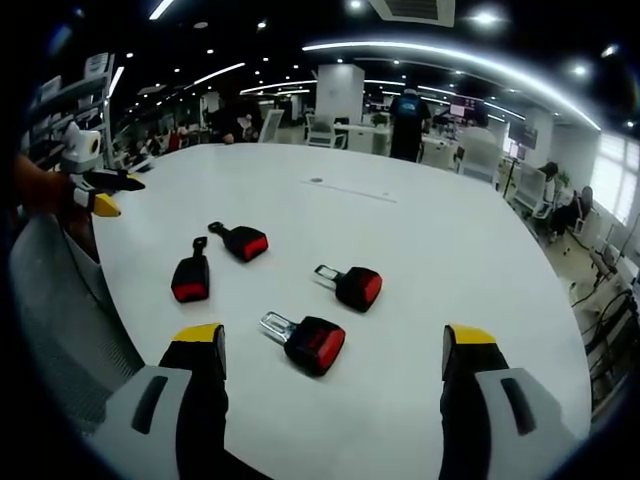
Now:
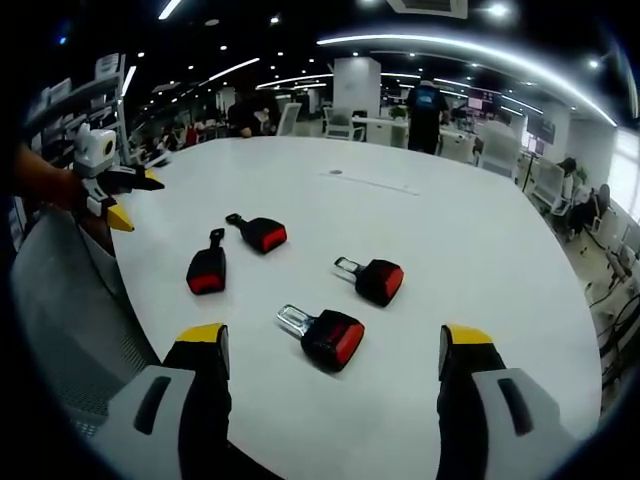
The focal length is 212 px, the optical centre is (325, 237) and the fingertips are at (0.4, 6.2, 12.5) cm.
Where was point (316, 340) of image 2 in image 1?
[299, 345]
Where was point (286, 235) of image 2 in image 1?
[267, 244]
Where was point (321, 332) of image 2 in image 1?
[303, 338]
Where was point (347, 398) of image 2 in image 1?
[331, 402]
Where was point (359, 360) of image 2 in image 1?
[341, 365]
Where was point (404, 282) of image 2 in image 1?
[383, 288]
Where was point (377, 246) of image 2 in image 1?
[356, 253]
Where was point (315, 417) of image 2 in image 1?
[302, 420]
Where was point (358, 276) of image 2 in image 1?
[338, 283]
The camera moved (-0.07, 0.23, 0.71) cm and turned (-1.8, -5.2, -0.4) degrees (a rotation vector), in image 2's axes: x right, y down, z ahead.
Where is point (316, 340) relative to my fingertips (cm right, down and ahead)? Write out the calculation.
In image 1: (299, 345)
Lens distortion: small
Without the rotation = (299, 345) rotated by (1.8, 5.2, 0.4) degrees = (318, 336)
Disparity in y = 336 - 340 = -4 px, too small to triangulate
Estimated depth: about 17.6 cm
Right of the camera: about -0.8 cm
Down from the camera: about 9.3 cm
Offset = (right, down, depth) - fingertips = (-0.8, 9.3, 17.6) - (0.4, 6.2, 12.5) = (-1.2, 3.1, 5.1) cm
Would the fingertips close on that exact spot? no
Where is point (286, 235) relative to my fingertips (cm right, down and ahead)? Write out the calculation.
In image 1: (267, 244)
Lens distortion: small
Without the rotation = (267, 244) rotated by (1.8, 5.2, 0.4) degrees = (287, 237)
Disparity in y = 237 - 235 = 2 px, too small to triangulate
Estimated depth: about 34.1 cm
Right of the camera = (x - centre x) * depth / focal length = (286 - 325) * 34.1 / 212 = -6.3 cm
Down from the camera = (y - centre y) * depth / focal length = (235 - 237) * 34.1 / 212 = -0.3 cm
Offset = (right, down, depth) - fingertips = (-6.3, -0.3, 34.1) - (0.4, 6.2, 12.5) = (-6.7, -6.5, 21.6) cm
Would the fingertips close on that exact spot? no
